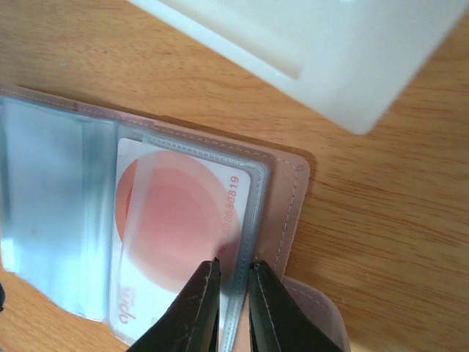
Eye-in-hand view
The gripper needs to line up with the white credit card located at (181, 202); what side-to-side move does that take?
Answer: left 1.8 cm
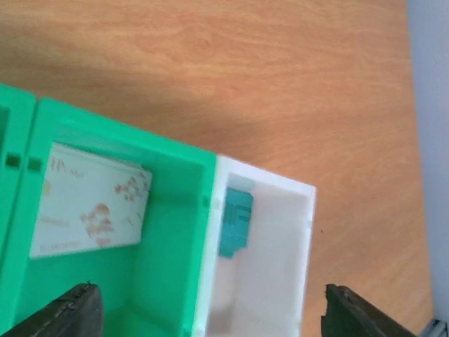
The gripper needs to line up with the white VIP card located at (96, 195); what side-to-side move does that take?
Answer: left 8.6 cm
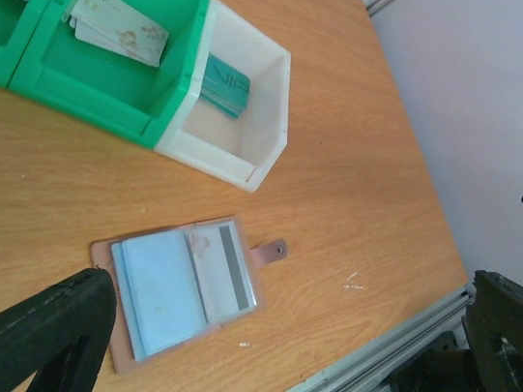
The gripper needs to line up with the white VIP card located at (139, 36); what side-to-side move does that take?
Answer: left 16.7 cm
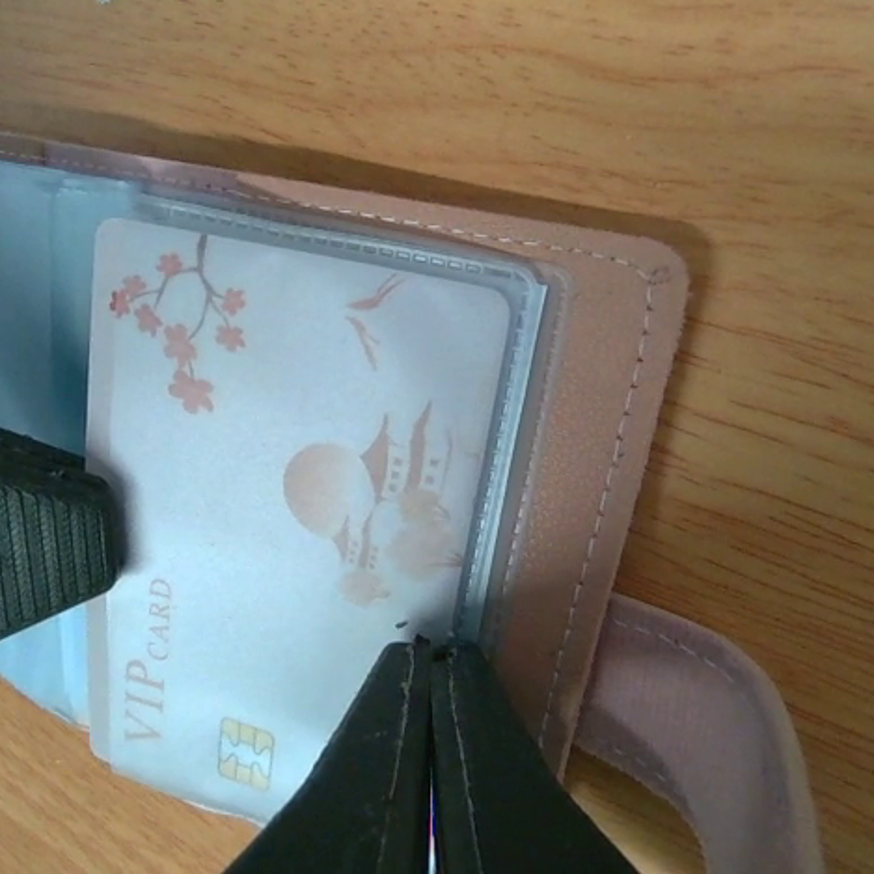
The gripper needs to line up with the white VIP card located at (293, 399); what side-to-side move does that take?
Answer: left 1.7 cm
